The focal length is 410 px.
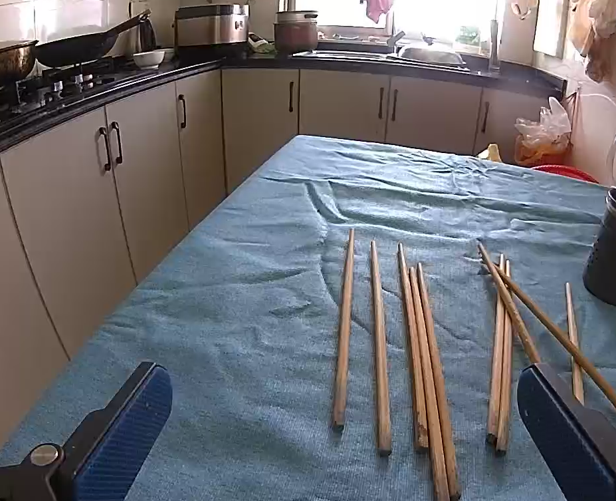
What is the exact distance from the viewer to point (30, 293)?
835 mm

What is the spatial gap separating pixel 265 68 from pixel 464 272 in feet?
4.821

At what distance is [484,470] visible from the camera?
0.197 m

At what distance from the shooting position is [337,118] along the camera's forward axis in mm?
1614

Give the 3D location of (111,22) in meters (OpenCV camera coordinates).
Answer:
(-0.942, -1.043, 1.531)

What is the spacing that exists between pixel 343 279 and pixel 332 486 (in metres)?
0.198

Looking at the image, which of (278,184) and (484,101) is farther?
(484,101)

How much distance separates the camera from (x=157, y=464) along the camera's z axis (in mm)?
202

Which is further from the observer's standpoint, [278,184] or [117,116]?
[117,116]

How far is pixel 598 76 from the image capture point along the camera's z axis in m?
0.926

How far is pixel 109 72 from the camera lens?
4.259ft

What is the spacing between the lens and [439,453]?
0.205 metres

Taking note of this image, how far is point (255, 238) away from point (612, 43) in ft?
3.775

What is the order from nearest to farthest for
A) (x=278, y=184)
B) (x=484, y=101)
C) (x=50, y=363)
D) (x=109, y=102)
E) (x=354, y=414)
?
(x=354, y=414)
(x=278, y=184)
(x=50, y=363)
(x=109, y=102)
(x=484, y=101)

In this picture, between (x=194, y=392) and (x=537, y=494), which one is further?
(x=194, y=392)

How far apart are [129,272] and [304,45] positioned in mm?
1337

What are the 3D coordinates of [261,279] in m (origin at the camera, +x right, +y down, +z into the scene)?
(-0.041, 0.026, 0.359)

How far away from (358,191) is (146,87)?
0.975 meters

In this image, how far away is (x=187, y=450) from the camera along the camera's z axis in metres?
0.212

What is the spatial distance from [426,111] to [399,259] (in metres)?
1.300

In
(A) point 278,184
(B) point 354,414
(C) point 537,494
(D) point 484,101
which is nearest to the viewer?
(C) point 537,494

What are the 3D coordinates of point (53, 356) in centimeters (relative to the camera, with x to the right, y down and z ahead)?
(-69.6, 28.3, 92.6)

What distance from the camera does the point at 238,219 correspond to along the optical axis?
1.494 ft
